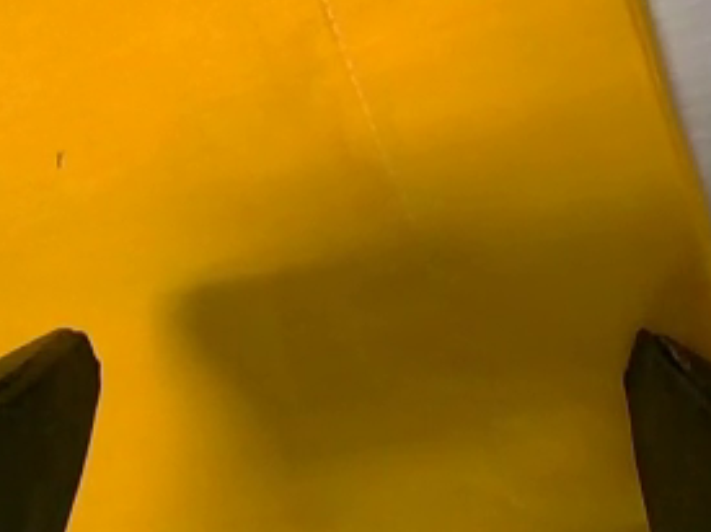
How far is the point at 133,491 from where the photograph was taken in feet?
0.618

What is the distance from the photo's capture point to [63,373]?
13.9cm

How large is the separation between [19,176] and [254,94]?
1.84 inches

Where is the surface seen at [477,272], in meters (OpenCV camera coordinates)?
(0.018, 0.001, 0.150)

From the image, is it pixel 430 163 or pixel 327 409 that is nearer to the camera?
pixel 430 163

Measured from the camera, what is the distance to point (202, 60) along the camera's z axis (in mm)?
153

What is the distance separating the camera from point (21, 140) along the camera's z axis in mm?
168

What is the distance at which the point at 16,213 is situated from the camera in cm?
17.4

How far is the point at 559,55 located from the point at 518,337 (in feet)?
0.140

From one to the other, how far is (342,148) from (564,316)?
0.041 m

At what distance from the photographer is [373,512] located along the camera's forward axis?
6.79 inches

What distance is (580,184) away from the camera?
0.461 feet

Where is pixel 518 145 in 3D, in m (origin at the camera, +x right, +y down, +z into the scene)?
(0.023, -0.017, 0.141)

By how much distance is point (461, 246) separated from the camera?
0.150m

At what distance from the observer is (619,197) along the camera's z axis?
14.0cm

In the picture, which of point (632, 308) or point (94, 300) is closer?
point (632, 308)

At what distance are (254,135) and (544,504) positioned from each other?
74 millimetres

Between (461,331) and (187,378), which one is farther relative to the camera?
(187,378)

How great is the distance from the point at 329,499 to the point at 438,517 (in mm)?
19

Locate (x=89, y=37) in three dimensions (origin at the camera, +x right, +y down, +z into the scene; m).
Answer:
(-0.041, -0.035, 0.157)

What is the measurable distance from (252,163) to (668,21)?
0.212ft
